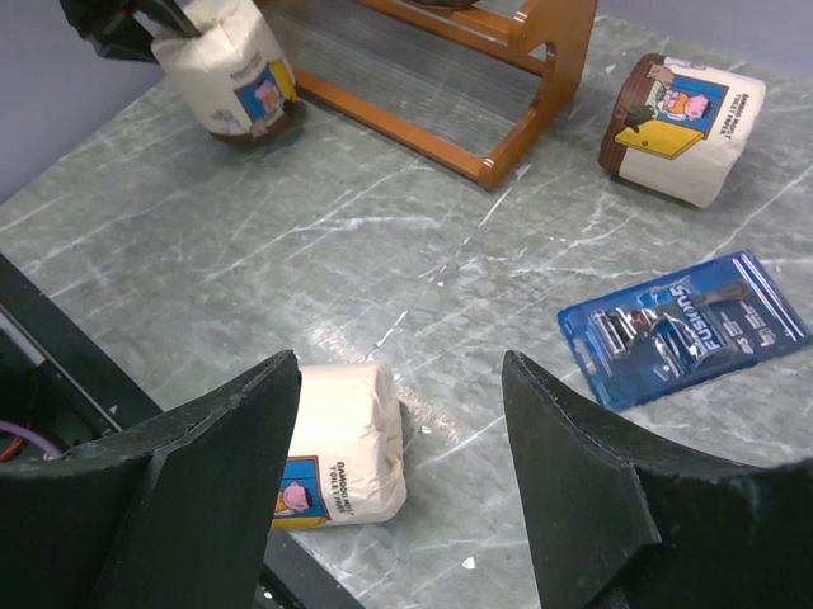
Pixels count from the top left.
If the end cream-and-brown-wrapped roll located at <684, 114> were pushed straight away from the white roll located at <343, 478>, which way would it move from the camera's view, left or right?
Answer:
Right
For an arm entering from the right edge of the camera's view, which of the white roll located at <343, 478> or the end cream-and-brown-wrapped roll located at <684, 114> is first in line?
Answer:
The end cream-and-brown-wrapped roll
